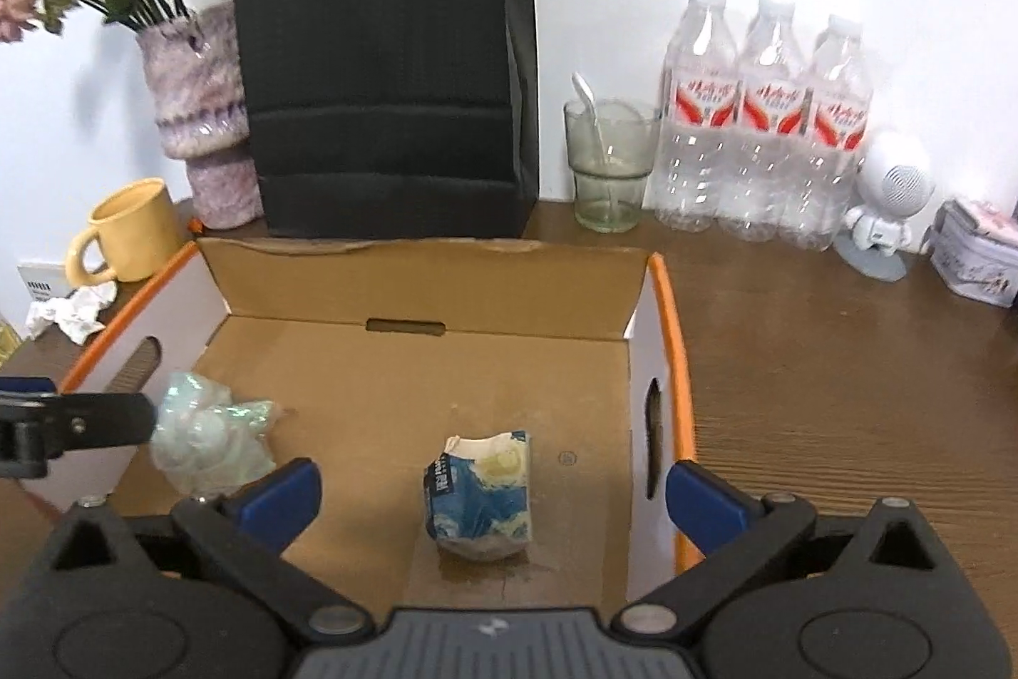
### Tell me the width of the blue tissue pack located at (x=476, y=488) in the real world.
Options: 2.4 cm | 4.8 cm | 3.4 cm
4.8 cm

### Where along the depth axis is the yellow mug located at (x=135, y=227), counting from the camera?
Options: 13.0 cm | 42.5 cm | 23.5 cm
42.5 cm

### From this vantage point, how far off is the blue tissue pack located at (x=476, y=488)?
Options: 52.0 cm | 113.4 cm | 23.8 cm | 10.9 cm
23.8 cm

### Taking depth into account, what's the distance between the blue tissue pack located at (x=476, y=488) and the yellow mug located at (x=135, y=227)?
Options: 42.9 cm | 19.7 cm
42.9 cm

